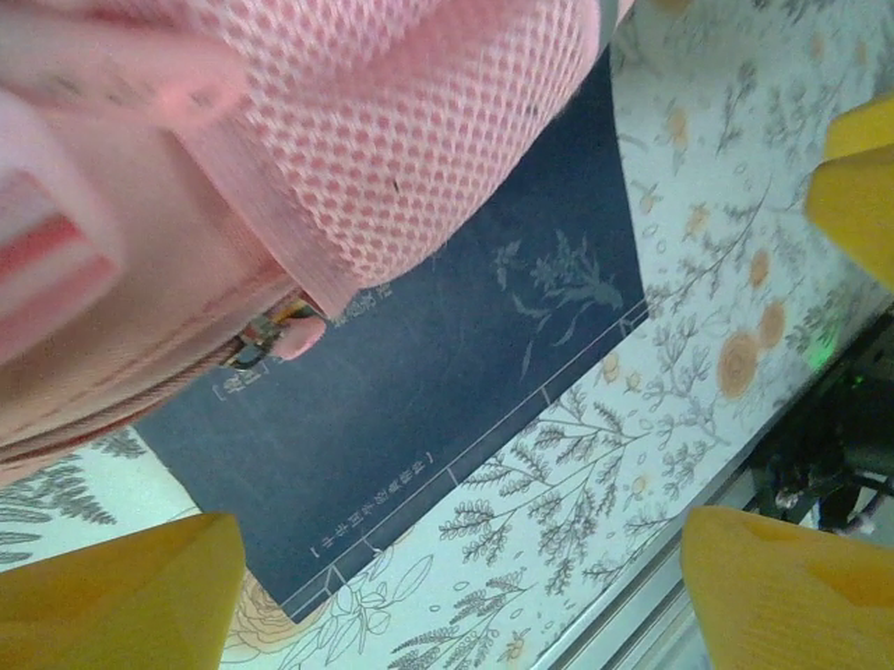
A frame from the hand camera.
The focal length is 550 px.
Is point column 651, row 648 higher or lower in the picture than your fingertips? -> lower
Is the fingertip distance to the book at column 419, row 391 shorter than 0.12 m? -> yes
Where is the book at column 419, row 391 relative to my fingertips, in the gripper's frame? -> 0.013 m left; 0.025 m down; 0.088 m forward
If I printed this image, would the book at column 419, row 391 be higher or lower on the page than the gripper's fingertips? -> higher
